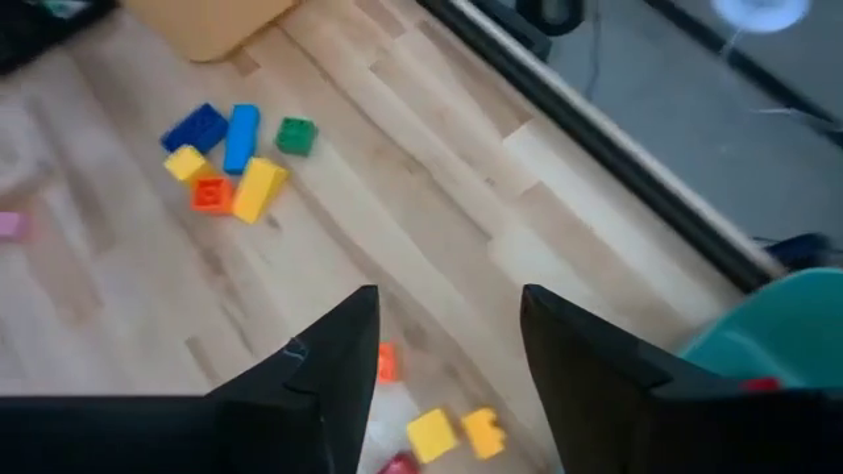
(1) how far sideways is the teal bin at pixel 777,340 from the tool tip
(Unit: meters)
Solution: right by 0.265 meters
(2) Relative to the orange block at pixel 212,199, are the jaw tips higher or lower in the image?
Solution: lower
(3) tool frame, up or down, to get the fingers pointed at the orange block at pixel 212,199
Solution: down
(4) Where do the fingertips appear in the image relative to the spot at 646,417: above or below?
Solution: above
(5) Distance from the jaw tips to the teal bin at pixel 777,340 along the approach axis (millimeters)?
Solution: 182 millimeters
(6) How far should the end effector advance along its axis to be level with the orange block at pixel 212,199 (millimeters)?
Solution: 296 millimeters
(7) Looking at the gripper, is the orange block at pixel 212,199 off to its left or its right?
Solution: left
